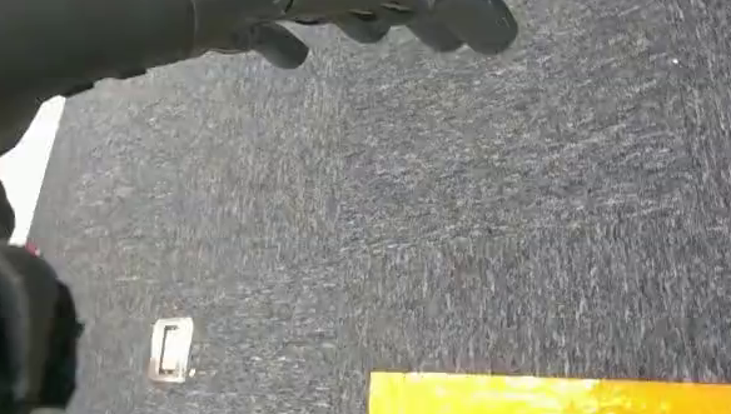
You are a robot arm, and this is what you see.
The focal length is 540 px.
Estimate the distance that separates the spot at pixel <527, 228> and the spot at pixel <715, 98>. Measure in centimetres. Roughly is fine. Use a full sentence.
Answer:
The distance of the spot at pixel <527, 228> from the spot at pixel <715, 98> is about 23 centimeters.
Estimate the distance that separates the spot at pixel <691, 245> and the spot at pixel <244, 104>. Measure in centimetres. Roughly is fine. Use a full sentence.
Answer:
The distance of the spot at pixel <691, 245> from the spot at pixel <244, 104> is about 82 centimeters.
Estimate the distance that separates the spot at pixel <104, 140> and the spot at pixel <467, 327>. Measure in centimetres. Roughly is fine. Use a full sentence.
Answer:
The distance of the spot at pixel <104, 140> from the spot at pixel <467, 327> is about 119 centimeters.
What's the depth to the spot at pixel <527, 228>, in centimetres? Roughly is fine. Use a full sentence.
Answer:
Measured from the camera, the spot at pixel <527, 228> is 60 centimeters away.
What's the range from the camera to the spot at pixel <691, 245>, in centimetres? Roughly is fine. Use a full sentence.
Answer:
The z-distance from the camera to the spot at pixel <691, 245> is 49 centimeters.
